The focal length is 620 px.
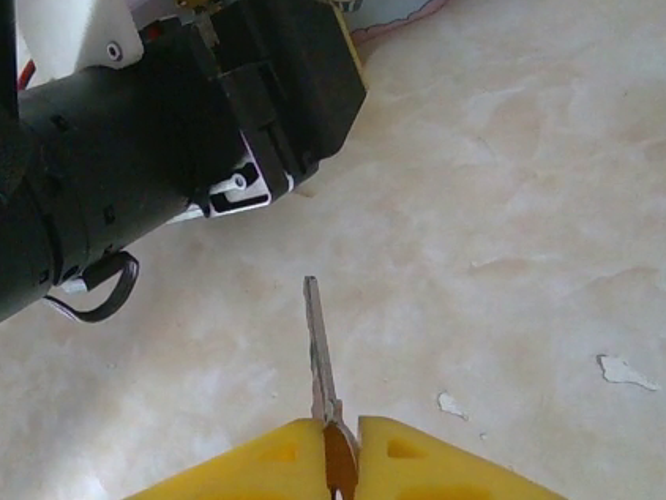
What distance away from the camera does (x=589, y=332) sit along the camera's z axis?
183mm

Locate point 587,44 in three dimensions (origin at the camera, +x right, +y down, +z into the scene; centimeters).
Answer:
(8.7, -7.0, 21.0)

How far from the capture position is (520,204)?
0.21 m

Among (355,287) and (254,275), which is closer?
(355,287)

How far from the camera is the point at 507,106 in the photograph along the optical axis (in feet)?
0.73

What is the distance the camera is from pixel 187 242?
30.2 centimetres

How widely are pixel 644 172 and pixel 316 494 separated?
0.16 m

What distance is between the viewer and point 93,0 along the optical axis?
181 millimetres

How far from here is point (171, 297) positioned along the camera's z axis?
0.972ft

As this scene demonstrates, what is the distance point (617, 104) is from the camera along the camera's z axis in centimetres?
19.8

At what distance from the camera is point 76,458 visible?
0.987 feet

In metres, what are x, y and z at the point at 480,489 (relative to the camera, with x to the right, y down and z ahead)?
(0.017, 0.027, 0.072)

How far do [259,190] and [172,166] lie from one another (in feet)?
0.09

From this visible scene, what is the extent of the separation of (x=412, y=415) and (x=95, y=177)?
12.4 cm

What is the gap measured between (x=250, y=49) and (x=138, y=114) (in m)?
0.04

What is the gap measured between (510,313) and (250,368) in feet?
0.36

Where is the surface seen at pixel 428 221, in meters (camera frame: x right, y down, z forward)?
(0.035, -0.010, 0.226)

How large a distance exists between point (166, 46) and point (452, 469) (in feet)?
0.52

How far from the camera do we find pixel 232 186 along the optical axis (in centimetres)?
20.1

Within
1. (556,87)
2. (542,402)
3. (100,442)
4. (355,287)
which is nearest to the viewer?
(542,402)

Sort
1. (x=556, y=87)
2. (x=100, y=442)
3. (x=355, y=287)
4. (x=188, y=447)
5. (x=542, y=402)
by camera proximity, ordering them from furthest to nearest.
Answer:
(x=100, y=442) → (x=188, y=447) → (x=355, y=287) → (x=556, y=87) → (x=542, y=402)

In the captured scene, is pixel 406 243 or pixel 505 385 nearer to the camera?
pixel 505 385

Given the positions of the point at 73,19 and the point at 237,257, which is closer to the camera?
the point at 73,19
